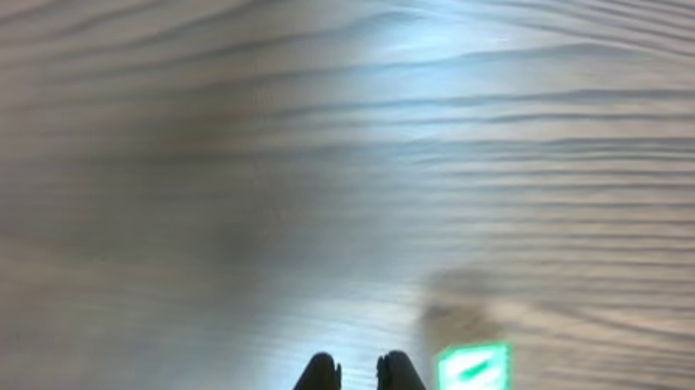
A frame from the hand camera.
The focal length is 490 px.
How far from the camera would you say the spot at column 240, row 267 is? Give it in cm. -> The depth is 22.4 cm.
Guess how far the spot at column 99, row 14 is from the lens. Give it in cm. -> Approximately 19.5 cm.
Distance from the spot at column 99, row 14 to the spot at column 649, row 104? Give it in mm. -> It's about 235 mm.
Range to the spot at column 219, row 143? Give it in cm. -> I'd estimate 21.0 cm.
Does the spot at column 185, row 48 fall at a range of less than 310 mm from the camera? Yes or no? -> Yes.
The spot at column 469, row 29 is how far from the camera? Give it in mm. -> Around 203 mm.
